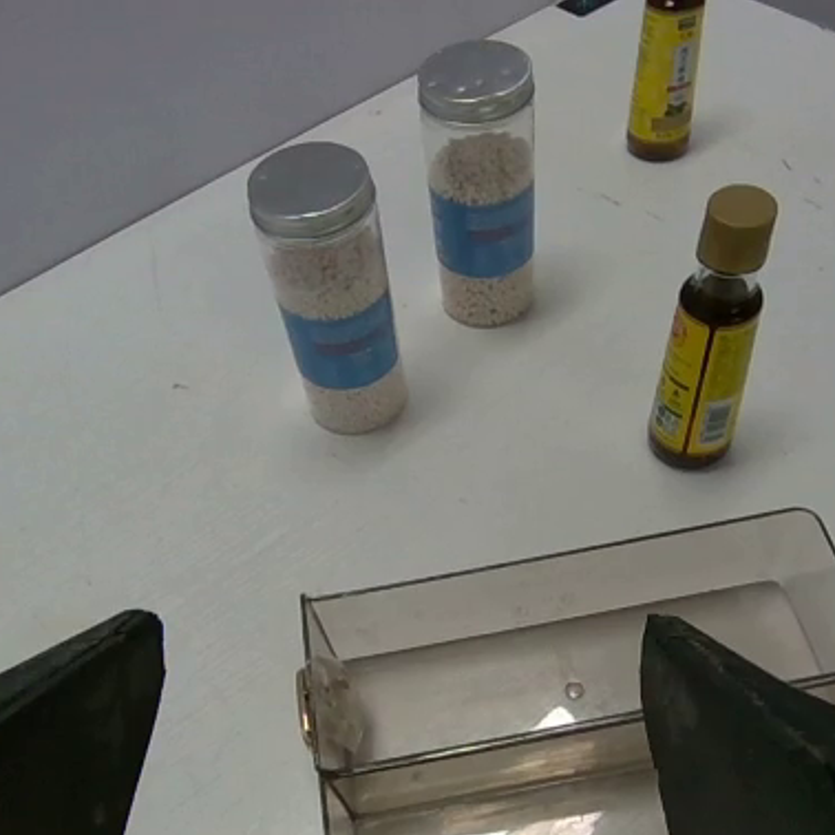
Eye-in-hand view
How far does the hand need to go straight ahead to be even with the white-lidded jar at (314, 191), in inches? 11.1 inches.
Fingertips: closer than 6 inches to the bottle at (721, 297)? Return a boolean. False
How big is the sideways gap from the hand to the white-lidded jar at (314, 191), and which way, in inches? 1.9 inches left.
